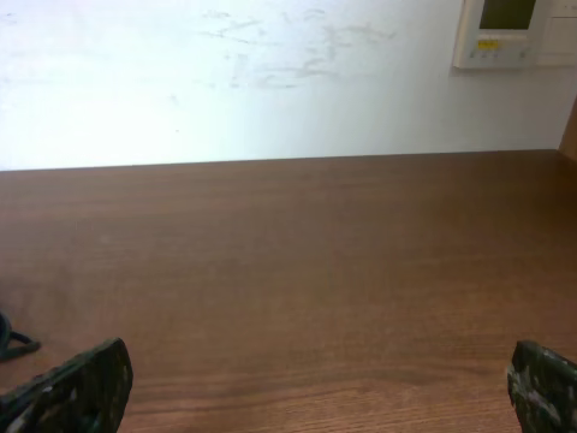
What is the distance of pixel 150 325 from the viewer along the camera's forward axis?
33.8 cm

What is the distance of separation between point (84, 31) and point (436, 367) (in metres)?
0.566

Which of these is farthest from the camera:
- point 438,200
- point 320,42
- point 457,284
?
point 320,42

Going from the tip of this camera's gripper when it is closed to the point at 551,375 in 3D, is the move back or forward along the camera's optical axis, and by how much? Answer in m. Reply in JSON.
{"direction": "back", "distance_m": 0.022}

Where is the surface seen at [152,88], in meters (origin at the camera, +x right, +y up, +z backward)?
(-0.191, 0.181, -0.567)

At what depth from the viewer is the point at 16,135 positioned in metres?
0.584

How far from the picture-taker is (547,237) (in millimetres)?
441

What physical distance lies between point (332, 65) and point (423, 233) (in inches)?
11.40

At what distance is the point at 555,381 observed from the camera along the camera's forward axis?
0.071 m

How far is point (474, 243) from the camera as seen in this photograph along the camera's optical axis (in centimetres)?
43.3

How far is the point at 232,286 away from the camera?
1.239 ft

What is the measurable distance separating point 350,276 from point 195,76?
0.368m

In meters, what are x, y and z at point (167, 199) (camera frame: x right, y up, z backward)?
(-0.157, 0.023, -0.528)

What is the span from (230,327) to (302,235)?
0.501 ft

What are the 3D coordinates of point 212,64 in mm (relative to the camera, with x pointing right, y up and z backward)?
(-106, 214, -557)

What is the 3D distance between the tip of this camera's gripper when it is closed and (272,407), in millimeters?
201

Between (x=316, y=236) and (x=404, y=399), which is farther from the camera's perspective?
(x=316, y=236)

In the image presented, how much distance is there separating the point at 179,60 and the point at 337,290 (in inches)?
15.39

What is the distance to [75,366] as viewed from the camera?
80 mm

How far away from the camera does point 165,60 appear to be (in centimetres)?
54.9

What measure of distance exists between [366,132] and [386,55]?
0.122 m

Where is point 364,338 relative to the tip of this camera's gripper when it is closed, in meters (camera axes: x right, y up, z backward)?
(0.056, -0.067, -0.224)

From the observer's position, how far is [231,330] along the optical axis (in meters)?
0.331

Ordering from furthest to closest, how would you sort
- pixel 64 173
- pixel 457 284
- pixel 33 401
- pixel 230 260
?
pixel 64 173 → pixel 230 260 → pixel 457 284 → pixel 33 401

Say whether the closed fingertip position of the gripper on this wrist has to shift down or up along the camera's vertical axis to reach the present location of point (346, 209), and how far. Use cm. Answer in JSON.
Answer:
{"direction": "up", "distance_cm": 4.3}

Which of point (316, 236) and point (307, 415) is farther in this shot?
point (316, 236)

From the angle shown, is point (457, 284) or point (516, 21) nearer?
point (457, 284)
